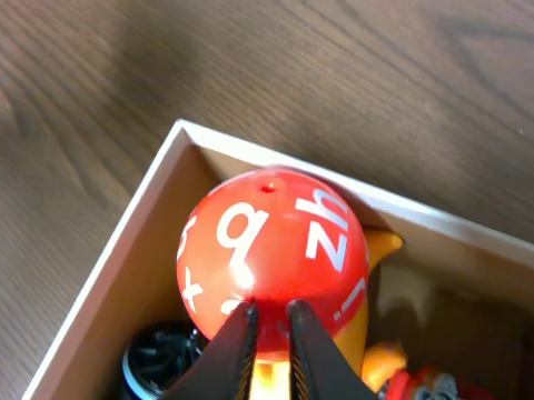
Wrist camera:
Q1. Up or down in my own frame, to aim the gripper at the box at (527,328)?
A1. down

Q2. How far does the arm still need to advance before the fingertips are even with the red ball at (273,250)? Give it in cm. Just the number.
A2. 0.8

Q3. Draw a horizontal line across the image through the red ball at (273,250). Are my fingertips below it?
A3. Yes

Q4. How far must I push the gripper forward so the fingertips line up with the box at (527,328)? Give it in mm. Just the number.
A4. 76

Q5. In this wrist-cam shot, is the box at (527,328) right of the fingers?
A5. Yes

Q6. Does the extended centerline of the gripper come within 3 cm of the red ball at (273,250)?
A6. Yes

